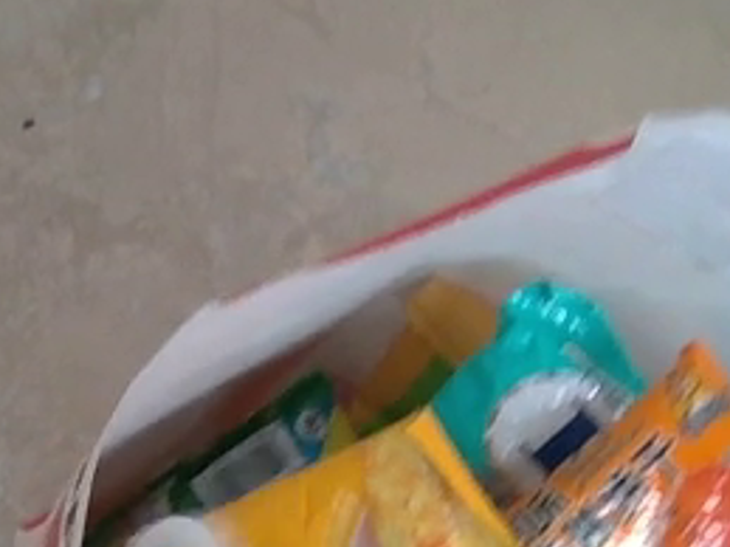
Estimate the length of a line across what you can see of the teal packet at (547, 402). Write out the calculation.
Physical size ≈ 3.6 cm
Edge pixels: (493, 339), (582, 444)
Apparent size = √((582 − 493)² + (444 − 339)²) = 138 px
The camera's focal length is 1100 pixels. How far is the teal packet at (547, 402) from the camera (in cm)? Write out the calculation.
Distance = focal length × physical size ÷ apparent size = 1100 × 3.6 ÷ 138 = 28.7 cm
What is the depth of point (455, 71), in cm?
60.3
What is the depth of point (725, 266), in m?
0.293
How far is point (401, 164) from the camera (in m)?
0.563
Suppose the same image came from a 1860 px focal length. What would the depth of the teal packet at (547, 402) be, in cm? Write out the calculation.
Distance = focal length × physical size ÷ apparent size = 1860 × 3.6 ÷ 138 = 48.5 cm
